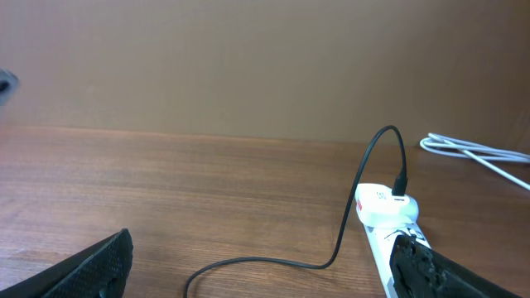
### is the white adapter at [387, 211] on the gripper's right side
yes

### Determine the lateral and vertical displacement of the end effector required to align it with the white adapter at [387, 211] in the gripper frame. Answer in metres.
right by 0.151 metres / down by 0.135 metres

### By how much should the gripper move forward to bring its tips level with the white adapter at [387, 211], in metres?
0.195 metres

